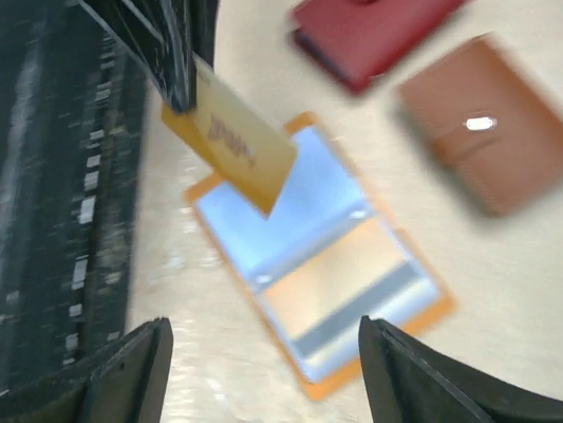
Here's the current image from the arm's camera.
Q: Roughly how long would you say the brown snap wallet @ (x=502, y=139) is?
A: I'd say 10.4cm.
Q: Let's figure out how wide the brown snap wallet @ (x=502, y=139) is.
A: Best guess: 7.4cm.
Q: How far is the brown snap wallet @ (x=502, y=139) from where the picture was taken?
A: That's 27.5cm.
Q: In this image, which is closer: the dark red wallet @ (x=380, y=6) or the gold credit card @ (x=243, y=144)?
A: the gold credit card
